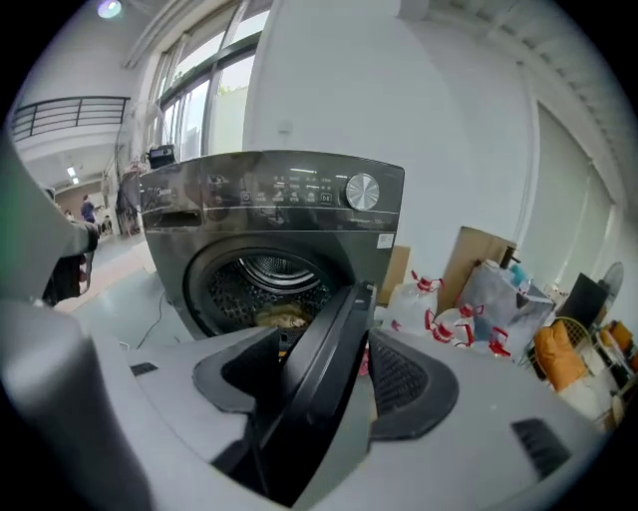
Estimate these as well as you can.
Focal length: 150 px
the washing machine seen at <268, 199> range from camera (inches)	9.5
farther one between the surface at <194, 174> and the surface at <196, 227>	surface at <196, 227>
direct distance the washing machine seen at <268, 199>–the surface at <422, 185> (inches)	40.1
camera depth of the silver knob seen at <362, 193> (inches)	10.0
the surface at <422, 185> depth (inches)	32.7
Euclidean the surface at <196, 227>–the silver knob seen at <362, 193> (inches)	12.6
